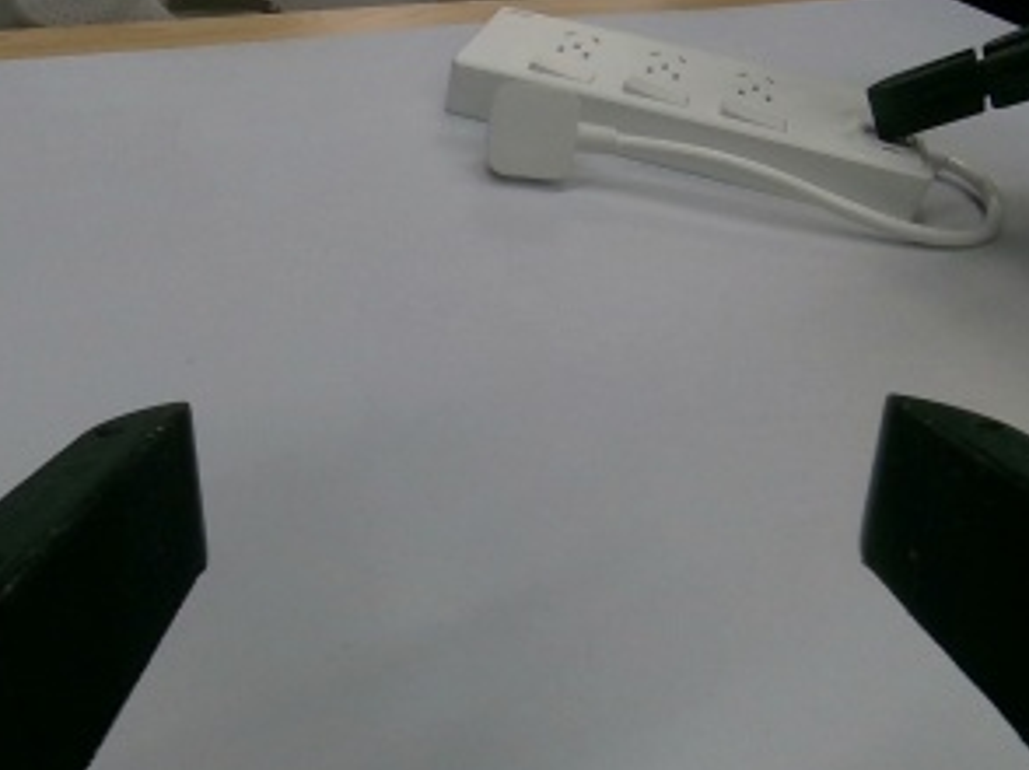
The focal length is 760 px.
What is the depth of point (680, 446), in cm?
22.3
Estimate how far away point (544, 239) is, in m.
0.29
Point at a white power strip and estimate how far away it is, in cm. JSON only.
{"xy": [722, 117], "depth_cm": 33.2}
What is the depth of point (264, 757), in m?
0.15
